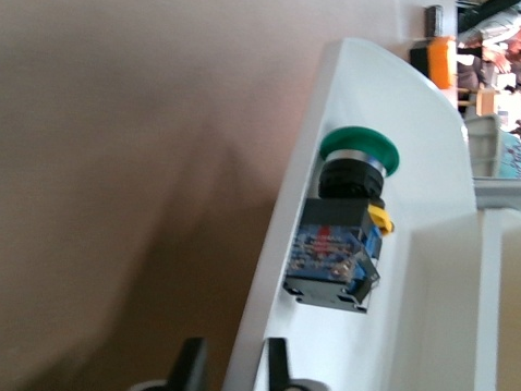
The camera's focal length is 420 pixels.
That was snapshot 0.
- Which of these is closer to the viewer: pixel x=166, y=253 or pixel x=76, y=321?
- Pixel x=76, y=321
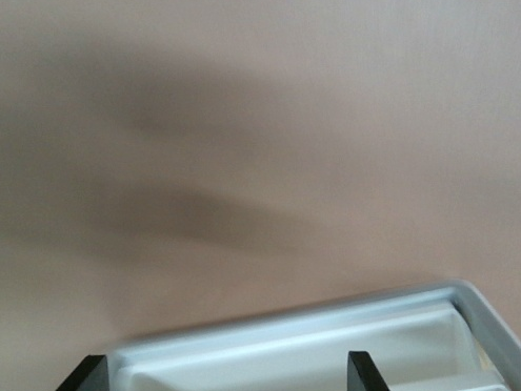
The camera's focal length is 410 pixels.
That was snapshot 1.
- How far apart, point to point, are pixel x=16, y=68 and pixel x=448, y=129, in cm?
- About 26.5 centimetres
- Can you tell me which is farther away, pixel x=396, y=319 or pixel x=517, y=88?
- Pixel x=396, y=319
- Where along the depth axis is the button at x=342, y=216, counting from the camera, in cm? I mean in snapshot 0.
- About 18.4 centimetres
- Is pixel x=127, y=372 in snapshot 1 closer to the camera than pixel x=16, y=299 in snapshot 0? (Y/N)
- N
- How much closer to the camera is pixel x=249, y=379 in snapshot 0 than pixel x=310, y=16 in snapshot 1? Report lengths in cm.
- 8.4 centimetres
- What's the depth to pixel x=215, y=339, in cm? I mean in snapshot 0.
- About 26.6 centimetres
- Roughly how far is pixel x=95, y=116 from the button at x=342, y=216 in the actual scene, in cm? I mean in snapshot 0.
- About 11.7 centimetres
